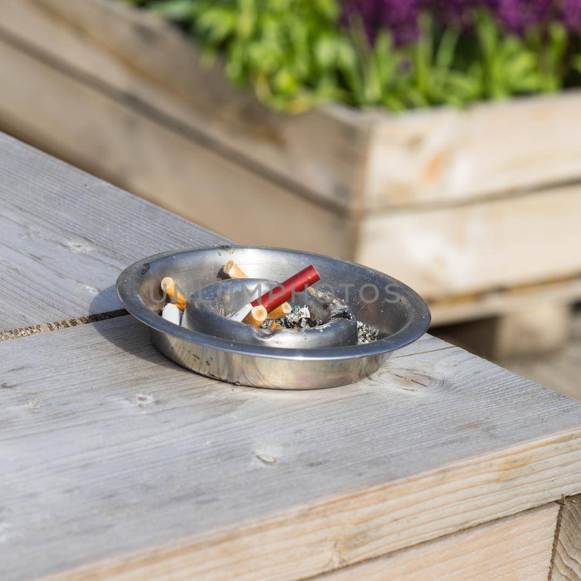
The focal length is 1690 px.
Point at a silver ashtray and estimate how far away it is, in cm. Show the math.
Pixel: (270, 345)
Endpoints: (121, 298), (426, 329)
Span in the image = sqrt((426 - 121)**2 + (329 - 298)**2) = 307 px
Real span ~ 13.4 cm
Depth = focal length * real span / span in the image = 1690 * 13.4 / 307 = 73.8 cm
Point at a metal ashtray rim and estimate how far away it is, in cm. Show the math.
Pixel: (270, 352)
Endpoints: (118, 295), (424, 331)
Span in the image = sqrt((424 - 118)**2 + (331 - 295)**2) = 308 px
Real span ~ 13.0 cm
Depth = focal length * real span / span in the image = 1690 * 13.0 / 308 = 71.3 cm
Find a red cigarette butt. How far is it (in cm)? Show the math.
Pixel: (288, 289)
Endpoints: (253, 306), (317, 271)
Span in the image = sqrt((317 - 253)**2 + (306 - 271)**2) = 73 px
Real span ~ 3.2 cm
Depth = focal length * real span / span in the image = 1690 * 3.2 / 73 = 74.1 cm
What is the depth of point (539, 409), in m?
0.708
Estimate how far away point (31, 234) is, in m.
0.840
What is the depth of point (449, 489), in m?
0.663
